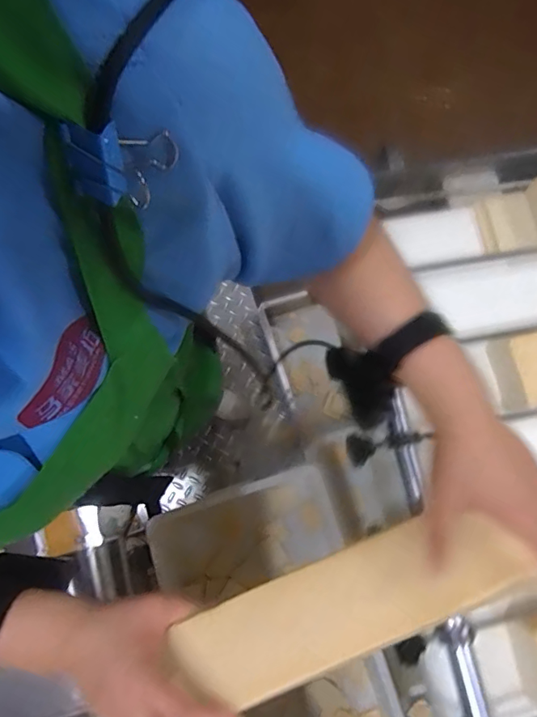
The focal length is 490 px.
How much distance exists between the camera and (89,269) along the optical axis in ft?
0.663

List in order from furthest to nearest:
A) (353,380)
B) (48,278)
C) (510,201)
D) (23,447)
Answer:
1. (510,201)
2. (353,380)
3. (23,447)
4. (48,278)

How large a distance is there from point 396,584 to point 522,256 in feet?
1.412

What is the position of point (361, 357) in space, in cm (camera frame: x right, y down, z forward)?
(8.0, -0.1, 42.4)

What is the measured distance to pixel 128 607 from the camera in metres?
0.404

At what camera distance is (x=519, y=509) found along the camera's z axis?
37.0 centimetres

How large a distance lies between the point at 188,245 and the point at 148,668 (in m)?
0.334

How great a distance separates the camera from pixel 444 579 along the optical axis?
1.245ft

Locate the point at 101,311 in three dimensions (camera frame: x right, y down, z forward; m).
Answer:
(-0.075, -0.021, 0.222)

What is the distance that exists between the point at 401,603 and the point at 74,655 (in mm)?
256

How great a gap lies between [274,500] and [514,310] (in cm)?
75.7

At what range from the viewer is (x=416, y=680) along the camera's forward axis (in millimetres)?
1124

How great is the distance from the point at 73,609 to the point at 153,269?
31.6 cm

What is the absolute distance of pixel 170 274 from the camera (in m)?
0.237

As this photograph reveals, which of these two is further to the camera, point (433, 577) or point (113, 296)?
point (433, 577)

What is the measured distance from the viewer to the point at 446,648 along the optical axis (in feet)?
1.573

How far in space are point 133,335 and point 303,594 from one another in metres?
0.289

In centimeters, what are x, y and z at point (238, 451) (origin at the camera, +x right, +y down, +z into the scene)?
(-8.2, 26.0, 136.9)

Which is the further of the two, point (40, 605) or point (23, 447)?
point (40, 605)

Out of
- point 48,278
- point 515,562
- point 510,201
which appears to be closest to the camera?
point 48,278

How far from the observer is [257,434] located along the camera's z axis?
1.379 m

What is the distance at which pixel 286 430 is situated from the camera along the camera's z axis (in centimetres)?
141.7

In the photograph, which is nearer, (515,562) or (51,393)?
(51,393)
